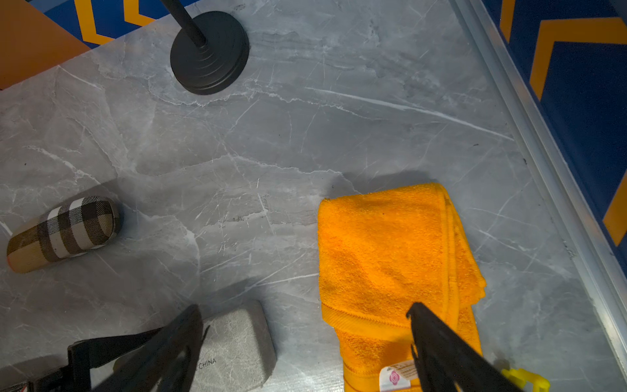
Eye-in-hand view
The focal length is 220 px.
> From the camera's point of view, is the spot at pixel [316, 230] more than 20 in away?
No
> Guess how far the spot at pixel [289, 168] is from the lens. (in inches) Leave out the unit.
10.5
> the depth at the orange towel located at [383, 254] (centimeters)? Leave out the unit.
20.6
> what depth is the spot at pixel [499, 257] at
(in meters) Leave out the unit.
0.211
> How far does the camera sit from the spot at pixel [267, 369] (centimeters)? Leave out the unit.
21.0
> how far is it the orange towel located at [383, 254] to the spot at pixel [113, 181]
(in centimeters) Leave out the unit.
37.0
